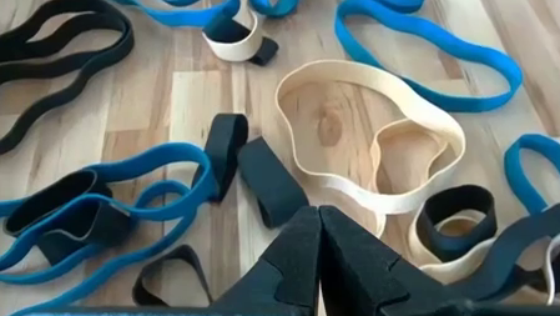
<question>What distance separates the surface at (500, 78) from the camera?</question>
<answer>12.0 inches.</answer>
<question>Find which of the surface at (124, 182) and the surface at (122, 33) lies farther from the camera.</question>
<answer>The surface at (122, 33).</answer>
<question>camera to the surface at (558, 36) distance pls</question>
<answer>12.9 inches.</answer>
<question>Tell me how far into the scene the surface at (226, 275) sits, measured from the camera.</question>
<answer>9.0 inches.</answer>
